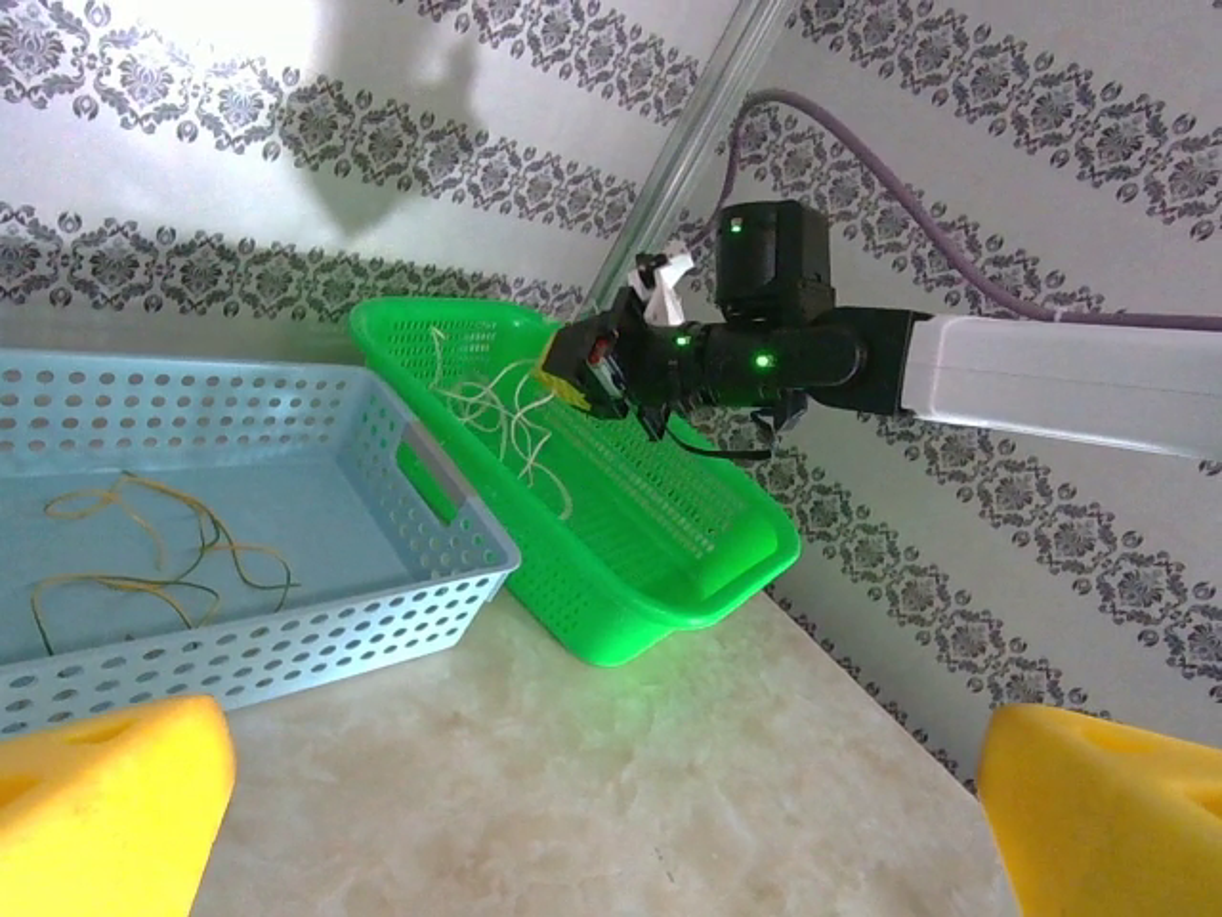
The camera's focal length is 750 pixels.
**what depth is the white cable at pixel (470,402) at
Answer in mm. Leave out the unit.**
732

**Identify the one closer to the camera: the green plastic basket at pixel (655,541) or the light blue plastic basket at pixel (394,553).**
light blue plastic basket

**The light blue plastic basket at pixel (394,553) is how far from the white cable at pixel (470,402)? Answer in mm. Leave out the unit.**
240

